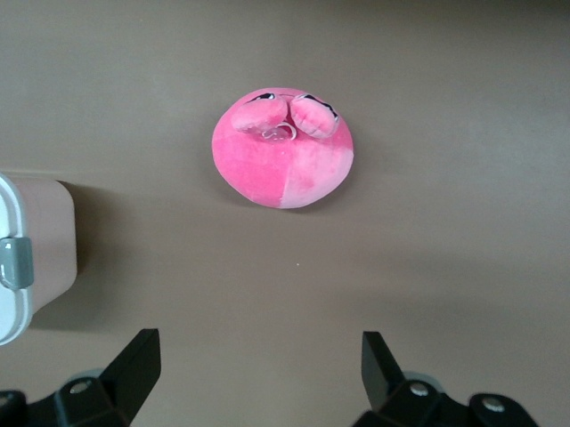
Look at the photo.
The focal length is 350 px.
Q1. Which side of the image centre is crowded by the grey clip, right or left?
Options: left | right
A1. left

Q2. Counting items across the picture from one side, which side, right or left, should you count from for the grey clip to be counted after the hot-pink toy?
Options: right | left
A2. right

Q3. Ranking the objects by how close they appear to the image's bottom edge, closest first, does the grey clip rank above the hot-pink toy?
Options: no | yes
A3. yes

